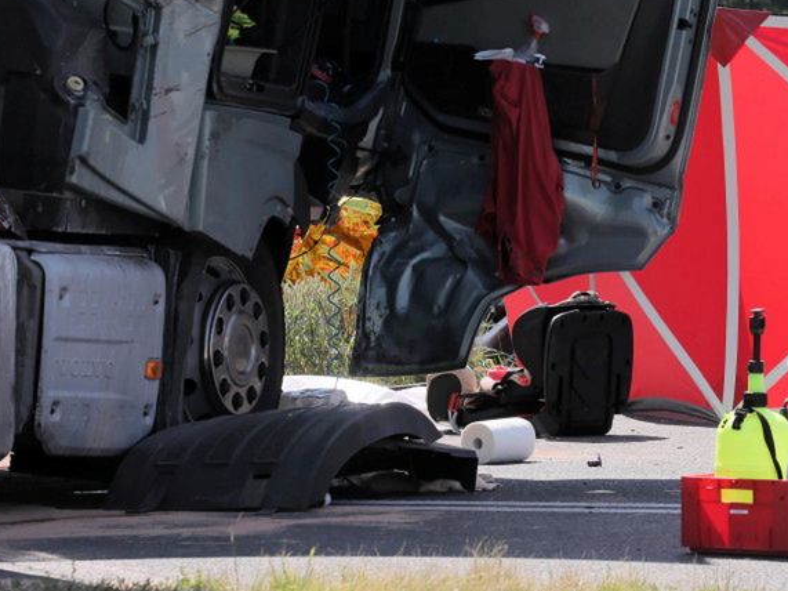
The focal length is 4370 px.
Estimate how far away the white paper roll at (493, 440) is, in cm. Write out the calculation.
Edge pixels: (460, 444), (537, 438)
Actual size ≈ 33.1 cm
Apparent size = √((537 - 460)² + (444 - 438)²) = 77 px
Distance = focal length × actual size / apparent size = 4370 × 33.1 / 77 = 1878.5 cm
